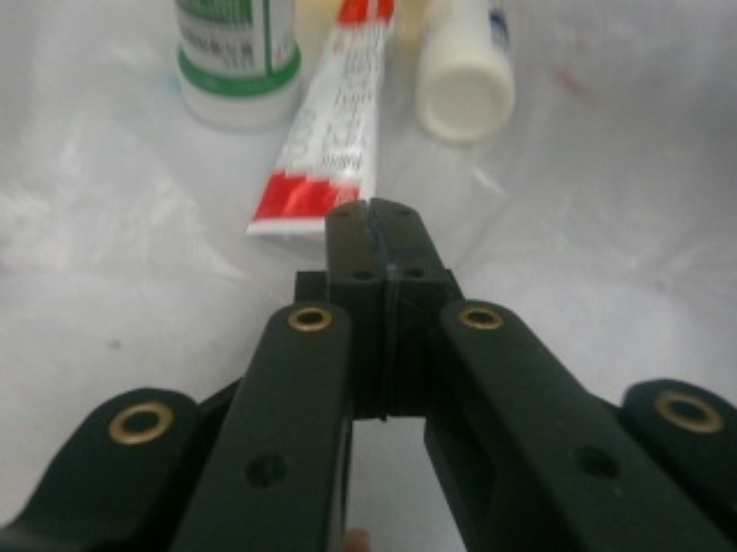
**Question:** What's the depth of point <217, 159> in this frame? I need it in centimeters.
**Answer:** The depth is 15.1 centimeters.

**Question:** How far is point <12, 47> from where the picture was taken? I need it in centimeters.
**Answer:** About 16.7 centimeters from the camera.

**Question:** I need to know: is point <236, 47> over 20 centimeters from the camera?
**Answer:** no

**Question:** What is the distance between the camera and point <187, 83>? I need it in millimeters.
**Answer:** About 156 millimeters from the camera.

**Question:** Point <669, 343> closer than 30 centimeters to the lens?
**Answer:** yes

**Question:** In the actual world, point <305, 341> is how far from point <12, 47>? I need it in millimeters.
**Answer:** About 176 millimeters apart.

